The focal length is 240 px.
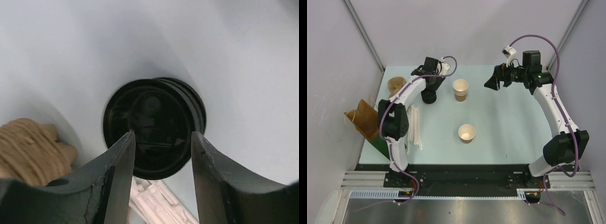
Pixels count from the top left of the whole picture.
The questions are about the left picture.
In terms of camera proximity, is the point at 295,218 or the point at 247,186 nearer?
the point at 295,218

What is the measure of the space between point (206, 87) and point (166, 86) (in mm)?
67

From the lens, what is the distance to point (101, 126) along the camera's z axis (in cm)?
31.7

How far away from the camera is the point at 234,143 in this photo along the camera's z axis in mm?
256

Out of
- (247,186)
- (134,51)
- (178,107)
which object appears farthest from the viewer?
(134,51)

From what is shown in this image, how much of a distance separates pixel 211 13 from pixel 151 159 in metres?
0.15

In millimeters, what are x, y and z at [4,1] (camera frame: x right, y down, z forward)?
(-186, -143, 315)

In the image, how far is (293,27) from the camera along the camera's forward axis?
20.6cm

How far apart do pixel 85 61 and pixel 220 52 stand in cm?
16.2

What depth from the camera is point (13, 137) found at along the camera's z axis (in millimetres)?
267

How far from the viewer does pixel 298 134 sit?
229 mm

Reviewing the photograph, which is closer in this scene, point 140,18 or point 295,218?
point 295,218

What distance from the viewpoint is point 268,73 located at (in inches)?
8.81

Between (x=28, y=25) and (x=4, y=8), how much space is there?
0.135ft

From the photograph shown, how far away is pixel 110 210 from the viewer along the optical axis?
0.08m

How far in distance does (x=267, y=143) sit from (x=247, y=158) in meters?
0.03

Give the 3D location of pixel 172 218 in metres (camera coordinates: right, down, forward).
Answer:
(0.030, 0.136, 0.303)

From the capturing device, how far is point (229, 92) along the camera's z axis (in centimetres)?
24.3

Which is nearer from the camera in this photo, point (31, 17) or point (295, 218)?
point (295, 218)

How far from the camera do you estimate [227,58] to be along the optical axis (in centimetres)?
23.5

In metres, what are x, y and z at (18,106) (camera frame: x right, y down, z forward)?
(-0.191, -0.009, 0.360)

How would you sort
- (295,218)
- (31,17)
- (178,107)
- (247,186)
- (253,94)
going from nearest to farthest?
(295,218) → (247,186) → (178,107) → (253,94) → (31,17)

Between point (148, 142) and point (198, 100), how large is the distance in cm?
7.0
